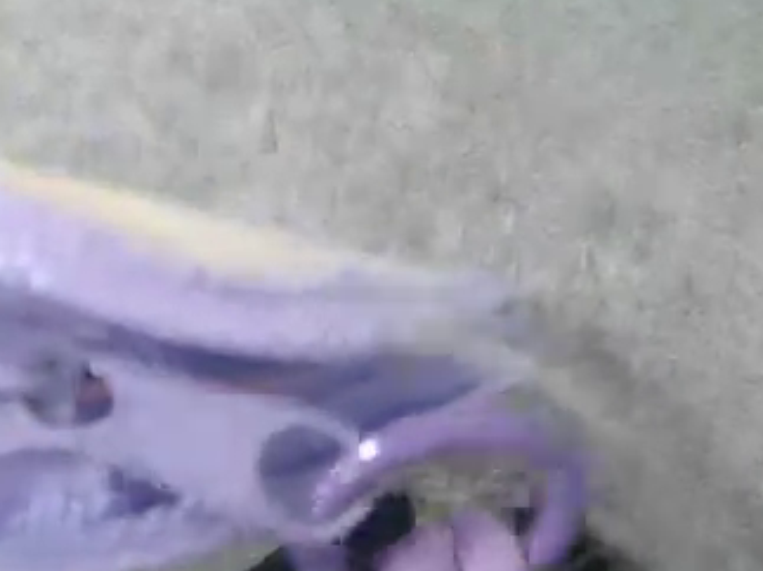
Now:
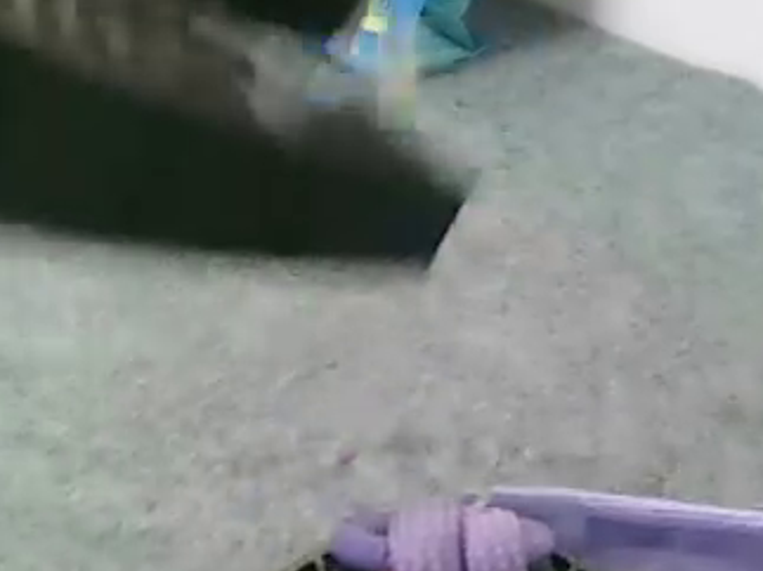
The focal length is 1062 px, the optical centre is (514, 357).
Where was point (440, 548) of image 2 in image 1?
moved
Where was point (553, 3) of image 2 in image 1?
out of view
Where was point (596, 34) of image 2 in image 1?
out of view
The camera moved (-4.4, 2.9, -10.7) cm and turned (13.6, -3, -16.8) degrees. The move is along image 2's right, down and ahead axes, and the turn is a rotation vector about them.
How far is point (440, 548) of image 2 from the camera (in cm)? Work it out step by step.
In image 1: it moved, so can't triangulate
Depth by eye: about 11.6 cm
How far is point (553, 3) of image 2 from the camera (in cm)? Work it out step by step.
In image 1: out of view, so can't triangulate
Depth by eye: about 65.6 cm
